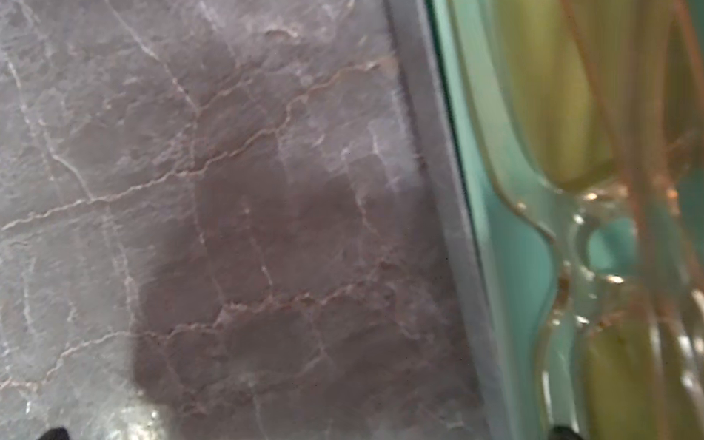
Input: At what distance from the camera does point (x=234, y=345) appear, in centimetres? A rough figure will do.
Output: 11 centimetres
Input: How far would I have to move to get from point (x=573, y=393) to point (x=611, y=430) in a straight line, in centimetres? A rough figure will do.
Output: 1 centimetre
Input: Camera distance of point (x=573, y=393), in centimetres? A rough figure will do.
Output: 12 centimetres
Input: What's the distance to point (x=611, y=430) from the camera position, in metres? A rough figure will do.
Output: 0.11 metres
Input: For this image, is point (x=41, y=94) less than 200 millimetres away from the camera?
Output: yes
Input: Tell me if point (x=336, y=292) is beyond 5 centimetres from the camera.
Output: yes
